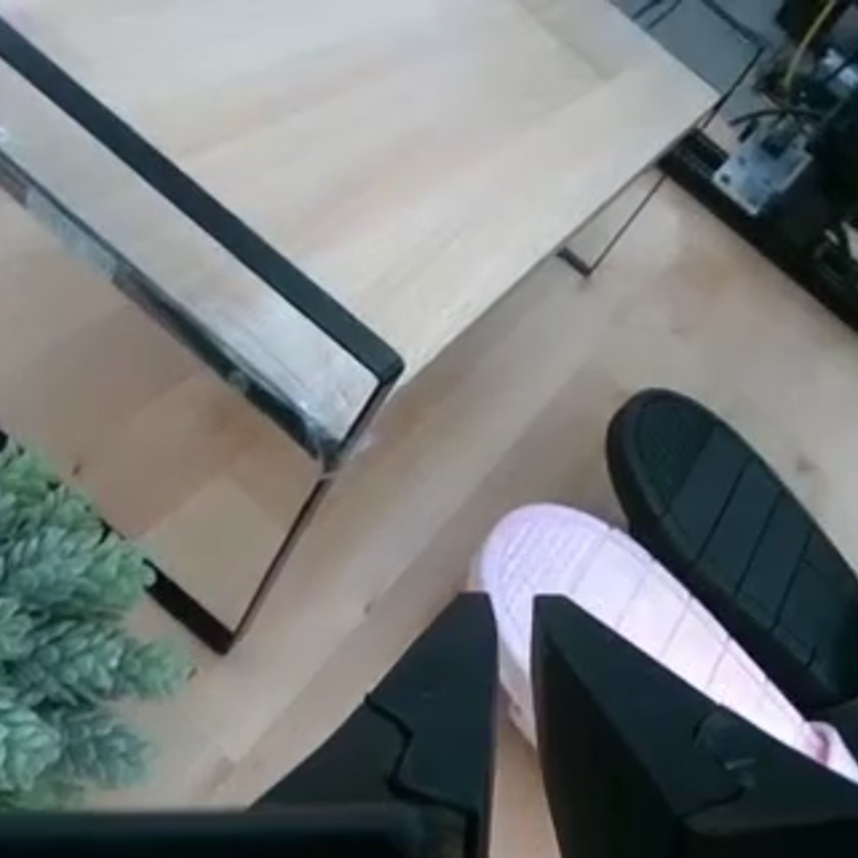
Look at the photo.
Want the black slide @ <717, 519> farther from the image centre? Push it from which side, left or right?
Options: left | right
left
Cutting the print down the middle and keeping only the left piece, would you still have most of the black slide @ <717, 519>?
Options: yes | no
no
